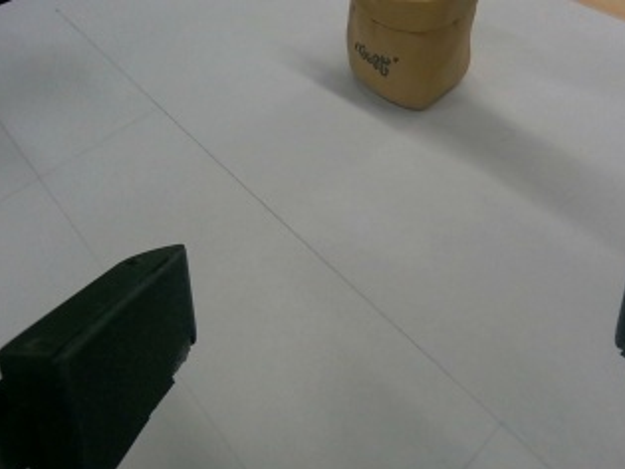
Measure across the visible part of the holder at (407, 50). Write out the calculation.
Real size ≈ 8.0 cm
Opposite edges: (348, 55), (469, 55)
Size in pixels = 469 − 348 = 121 px
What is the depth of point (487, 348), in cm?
20.5
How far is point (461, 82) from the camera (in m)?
0.31
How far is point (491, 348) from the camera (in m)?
0.20
